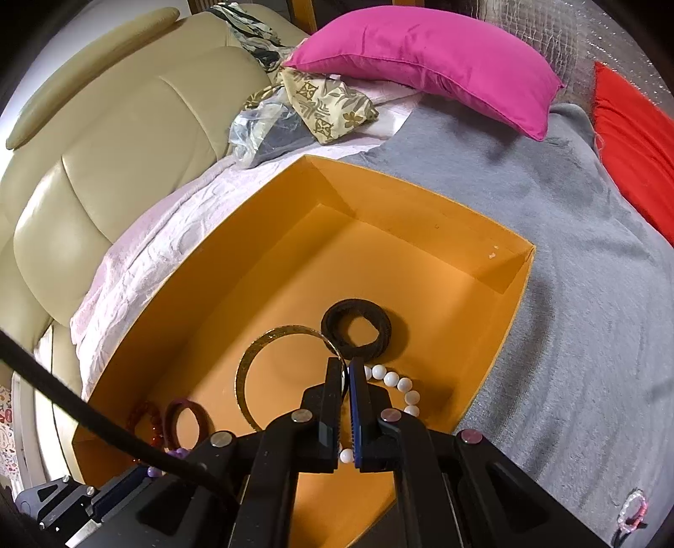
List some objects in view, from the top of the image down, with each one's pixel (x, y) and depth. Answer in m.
1. clear plastic bag: [271, 129], 0.326 m
2. orange box: [450, 280], 0.186 m
3. black hair tie: [373, 313], 0.170 m
4. white bead bracelet: [378, 372], 0.155 m
5. maroon hair tie: [172, 411], 0.166 m

